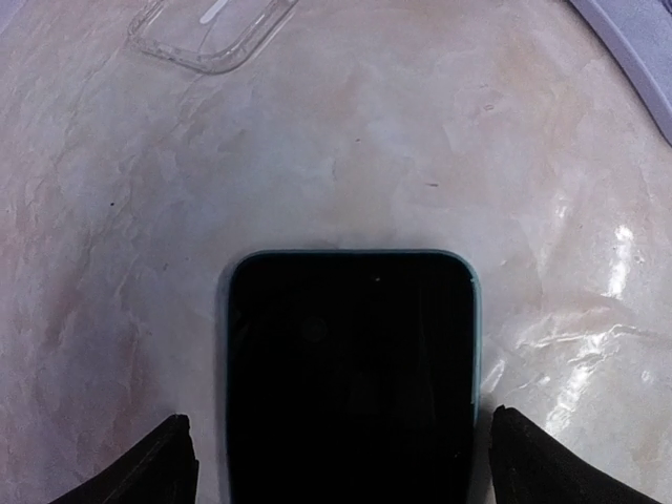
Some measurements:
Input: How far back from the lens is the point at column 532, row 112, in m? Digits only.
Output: 0.11
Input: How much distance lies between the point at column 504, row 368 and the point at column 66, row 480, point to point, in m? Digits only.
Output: 0.18
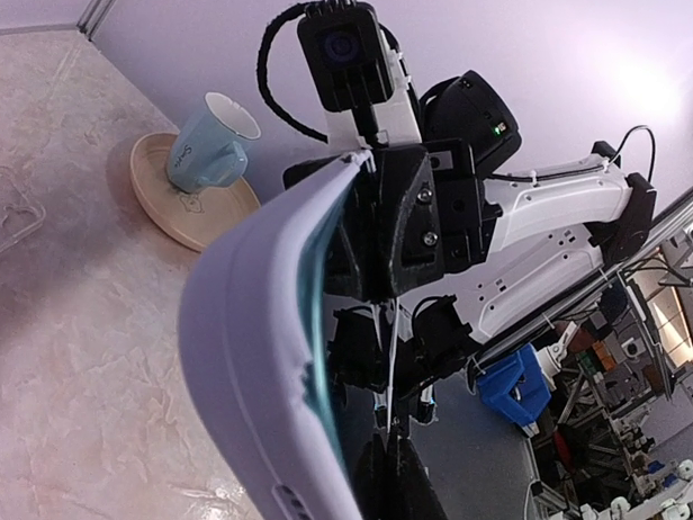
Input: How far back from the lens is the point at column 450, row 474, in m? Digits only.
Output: 0.51
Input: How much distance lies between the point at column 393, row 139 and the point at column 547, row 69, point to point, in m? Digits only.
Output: 0.49
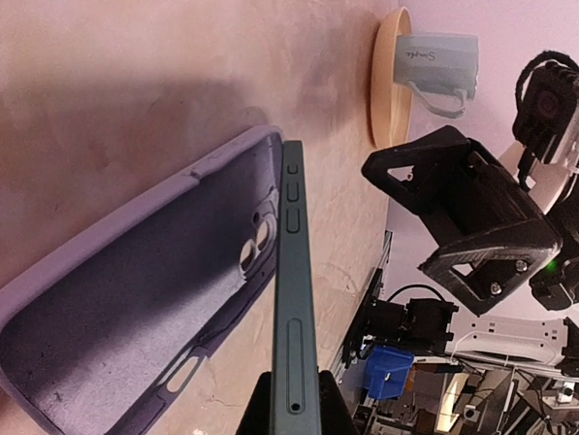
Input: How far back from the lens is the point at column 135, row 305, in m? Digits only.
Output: 0.10
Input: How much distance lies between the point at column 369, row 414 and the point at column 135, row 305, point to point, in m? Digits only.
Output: 3.90
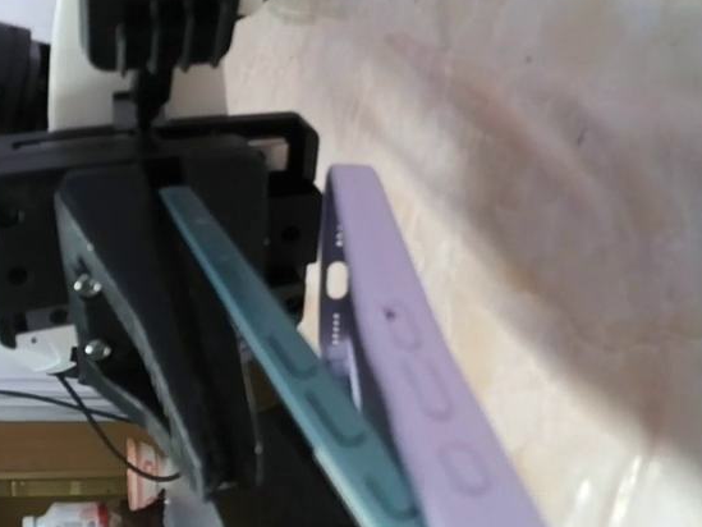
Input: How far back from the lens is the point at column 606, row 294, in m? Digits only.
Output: 0.16
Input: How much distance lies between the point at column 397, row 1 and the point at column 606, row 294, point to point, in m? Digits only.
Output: 0.18
